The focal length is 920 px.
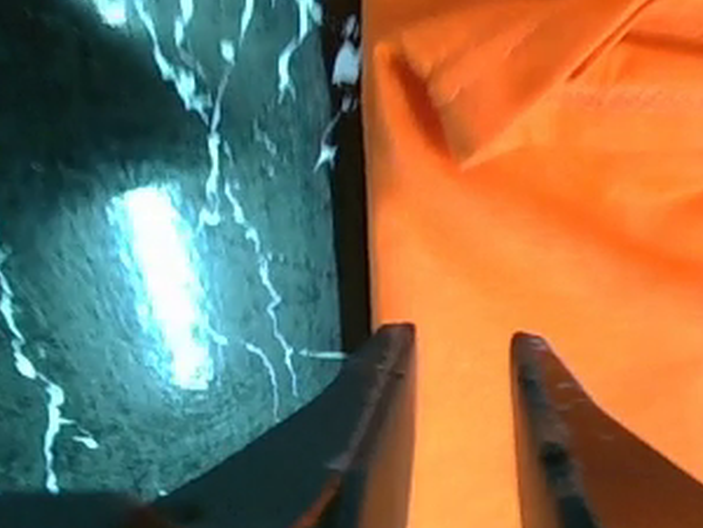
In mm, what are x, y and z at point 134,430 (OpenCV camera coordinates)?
(-46, 36, 206)

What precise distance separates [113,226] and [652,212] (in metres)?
0.13

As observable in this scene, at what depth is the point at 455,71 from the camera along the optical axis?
17.2 centimetres

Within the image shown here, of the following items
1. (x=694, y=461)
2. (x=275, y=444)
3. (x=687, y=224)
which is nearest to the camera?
(x=275, y=444)

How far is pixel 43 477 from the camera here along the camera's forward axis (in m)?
0.20

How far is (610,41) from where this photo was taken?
0.18 meters

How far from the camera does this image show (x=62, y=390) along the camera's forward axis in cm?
19.6

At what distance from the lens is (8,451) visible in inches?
7.71

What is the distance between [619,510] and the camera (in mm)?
76

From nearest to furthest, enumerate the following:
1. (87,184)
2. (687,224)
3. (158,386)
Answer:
(87,184) → (158,386) → (687,224)

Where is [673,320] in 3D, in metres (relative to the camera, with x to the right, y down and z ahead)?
(0.087, 0.015, 0.238)

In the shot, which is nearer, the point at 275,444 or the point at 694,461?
the point at 275,444

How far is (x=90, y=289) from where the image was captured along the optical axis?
19.0 centimetres

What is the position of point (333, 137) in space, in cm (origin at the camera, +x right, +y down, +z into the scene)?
(-0.3, -2.7, 19.9)

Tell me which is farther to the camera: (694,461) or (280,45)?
(694,461)

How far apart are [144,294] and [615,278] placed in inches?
4.43

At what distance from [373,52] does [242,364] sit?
7.6 cm

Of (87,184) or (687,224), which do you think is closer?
(87,184)

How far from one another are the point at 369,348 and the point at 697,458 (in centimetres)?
16.8

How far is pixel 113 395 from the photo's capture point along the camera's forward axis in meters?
0.20

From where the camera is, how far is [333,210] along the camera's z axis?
0.21 m

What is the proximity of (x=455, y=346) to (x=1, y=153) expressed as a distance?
0.10 metres
